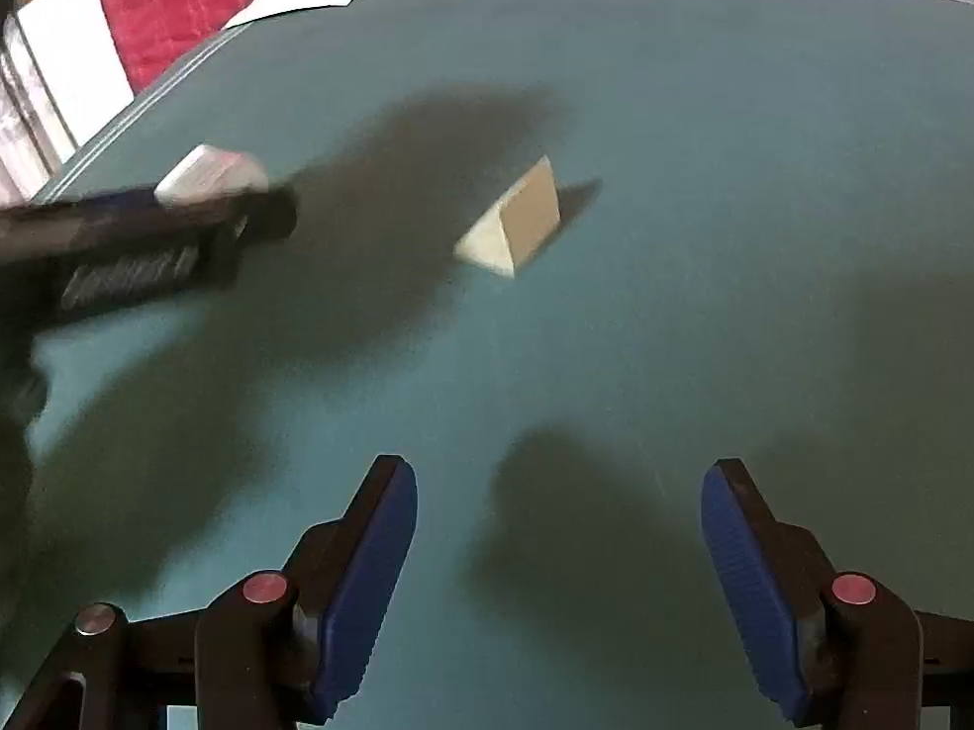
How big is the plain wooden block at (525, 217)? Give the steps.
True size ≈ 3.6 cm
Edge pixels: (478, 264), (555, 188)
Apparent size = √((555 - 478)² + (264 - 188)²) = 108 px
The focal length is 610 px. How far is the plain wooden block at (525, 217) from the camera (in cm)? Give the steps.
Distance from the camera = focal length · true size / apparent size = 610 · 3.6 / 108 = 20.3 cm
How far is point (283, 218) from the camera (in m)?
0.192
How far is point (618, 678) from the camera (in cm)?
11.3
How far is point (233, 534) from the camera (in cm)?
14.5
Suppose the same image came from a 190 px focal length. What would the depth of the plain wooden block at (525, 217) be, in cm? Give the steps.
Distance from the camera = focal length · true size / apparent size = 190 · 3.6 / 108 = 6.3 cm
